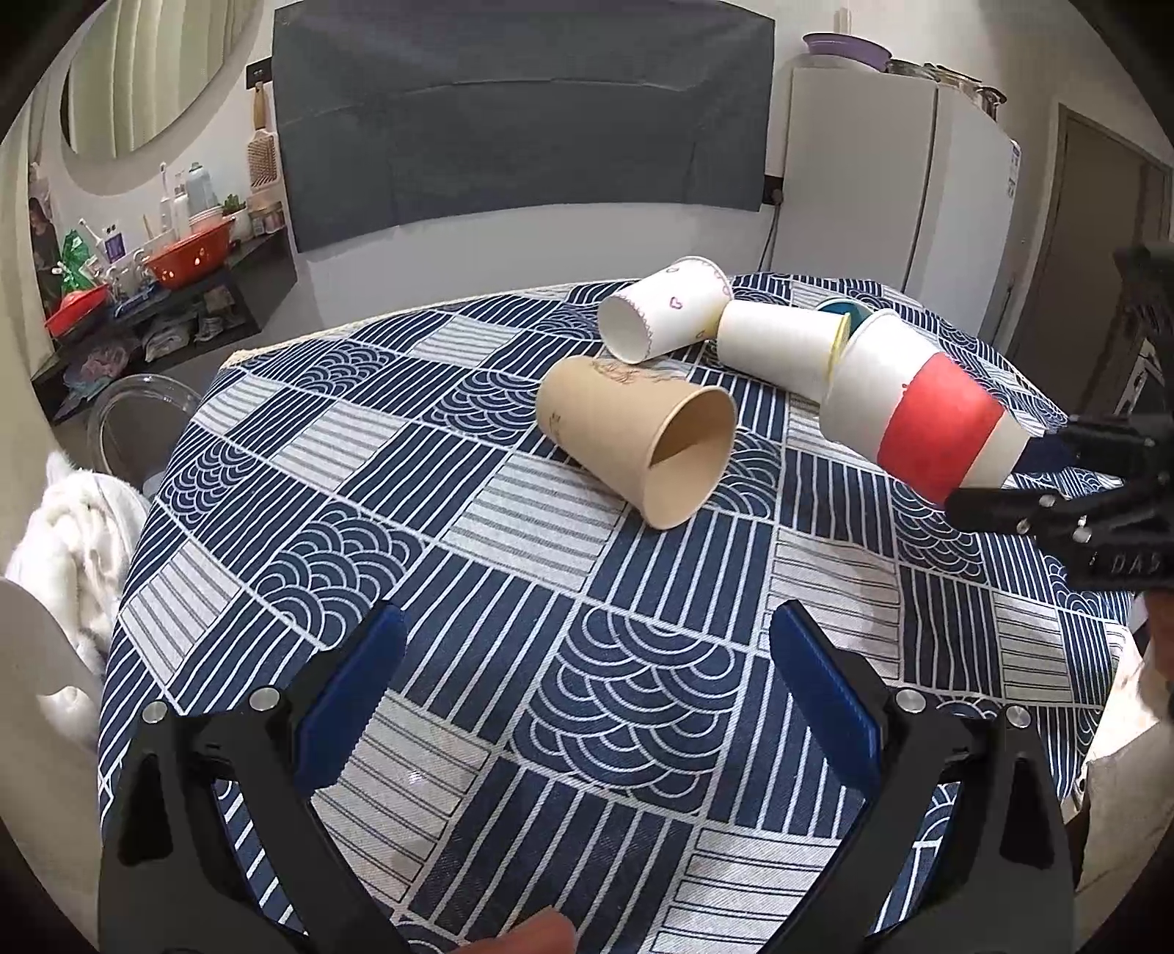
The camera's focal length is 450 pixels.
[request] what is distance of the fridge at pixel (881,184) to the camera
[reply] 689 mm
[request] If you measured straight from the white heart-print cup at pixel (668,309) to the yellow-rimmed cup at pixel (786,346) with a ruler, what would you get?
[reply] 85 mm
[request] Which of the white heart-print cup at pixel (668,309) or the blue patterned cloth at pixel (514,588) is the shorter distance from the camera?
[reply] the blue patterned cloth
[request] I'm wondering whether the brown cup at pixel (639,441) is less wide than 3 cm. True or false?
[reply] false
